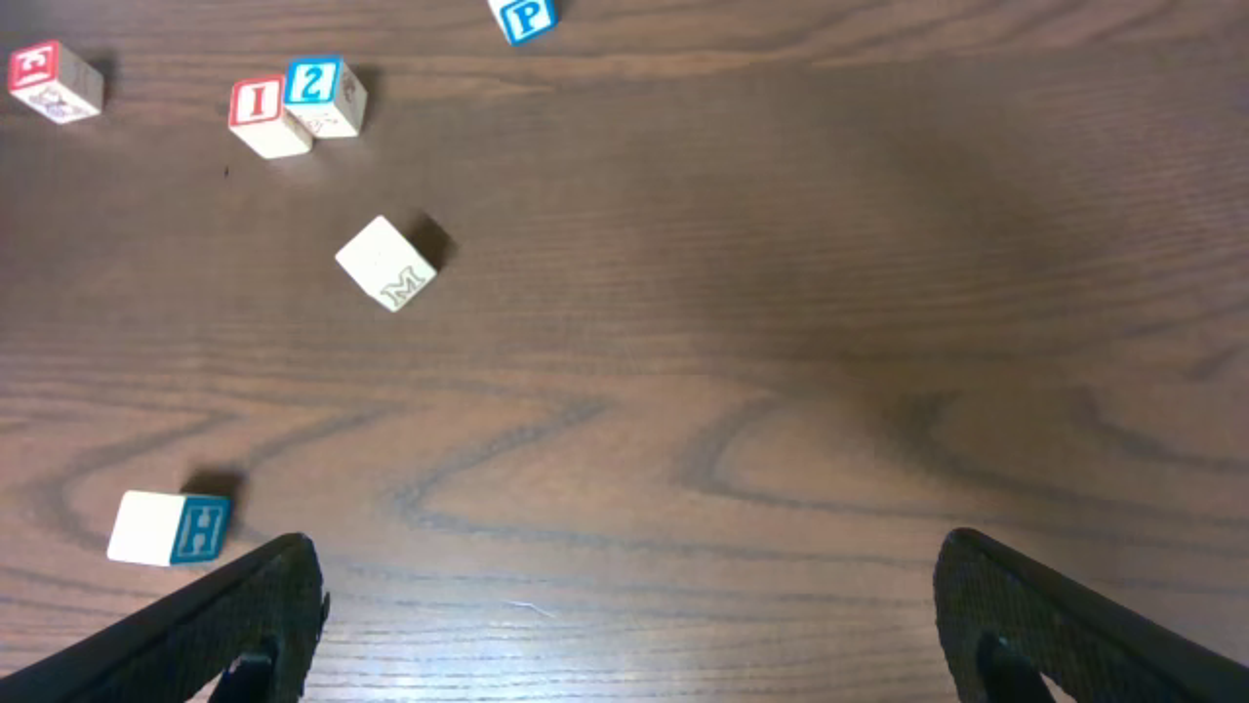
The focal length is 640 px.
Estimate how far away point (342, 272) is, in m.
0.34
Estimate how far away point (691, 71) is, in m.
0.35
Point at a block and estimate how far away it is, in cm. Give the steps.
Pixel: (53, 81)
Edge pixels: (37, 111), (74, 55)
Size in pixels = sqrt((74 - 37)^2 + (111 - 55)^2) = 67 px
Real size ≈ 4.0 cm
Depth = focal length * real size / size in pixels = 640 * 4.0 / 67 = 38.2 cm
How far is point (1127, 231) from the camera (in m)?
0.30
